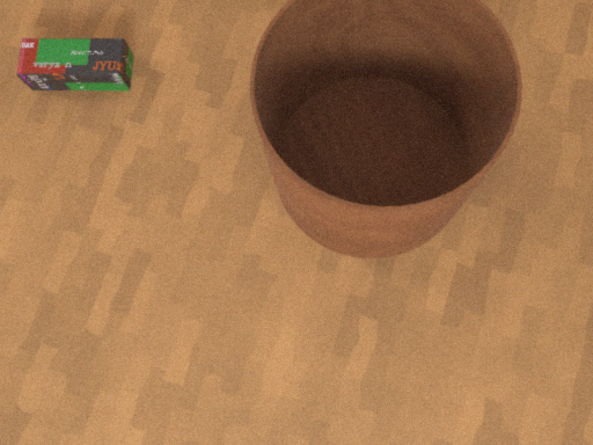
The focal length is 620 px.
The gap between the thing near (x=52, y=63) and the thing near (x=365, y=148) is 0.109 meters.
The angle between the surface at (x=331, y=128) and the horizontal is 0°.
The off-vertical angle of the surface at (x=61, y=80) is 1°.
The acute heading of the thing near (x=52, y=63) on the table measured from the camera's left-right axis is 2°.
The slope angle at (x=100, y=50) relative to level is 0°.
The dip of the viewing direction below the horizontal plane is 75°.
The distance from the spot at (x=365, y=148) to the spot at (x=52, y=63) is 0.213 meters.
